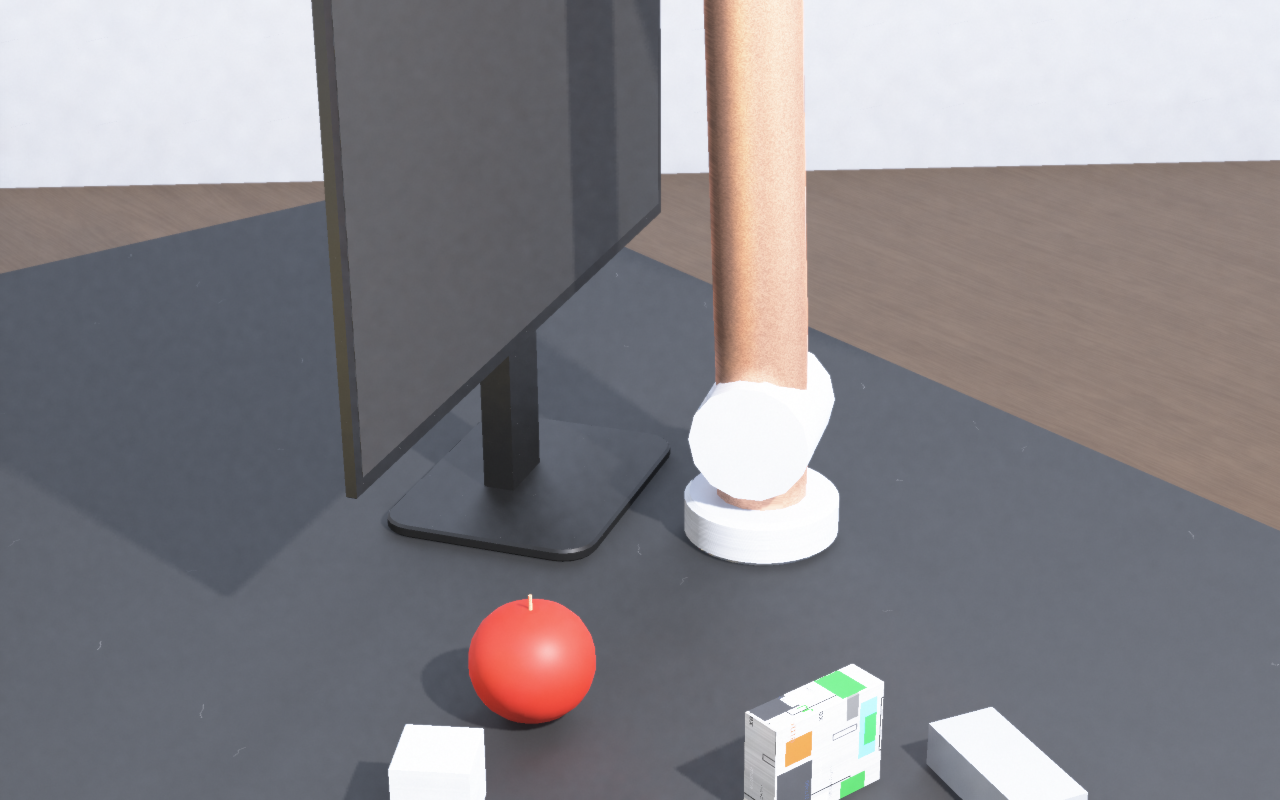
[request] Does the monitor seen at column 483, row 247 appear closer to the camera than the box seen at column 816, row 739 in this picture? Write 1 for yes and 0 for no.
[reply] 0
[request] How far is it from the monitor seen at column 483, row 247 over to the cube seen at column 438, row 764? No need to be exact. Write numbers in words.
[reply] Forty-two centimetres.
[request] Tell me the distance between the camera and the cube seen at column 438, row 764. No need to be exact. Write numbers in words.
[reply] One hundred twenty-one centimetres.
